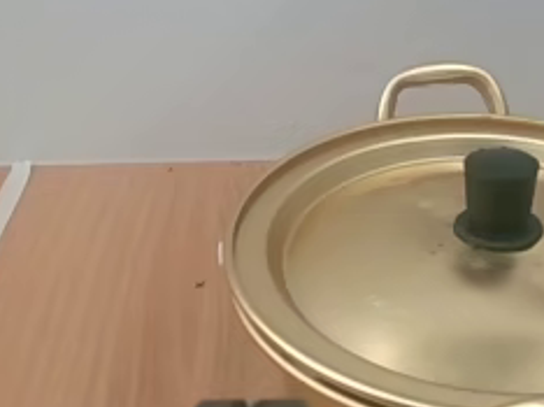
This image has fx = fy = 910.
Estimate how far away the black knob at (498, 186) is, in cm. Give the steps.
Actual size ≈ 3.3 cm
Endpoints: (498, 147), (498, 252)
Size in the image = 252 − 147 = 105 px
Distance from the camera = focal length × actual size ÷ size in the image = 910 × 3.3 ÷ 105 = 28.6 cm
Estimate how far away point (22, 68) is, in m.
0.466
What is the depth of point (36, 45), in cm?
46.0
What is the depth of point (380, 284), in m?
0.270
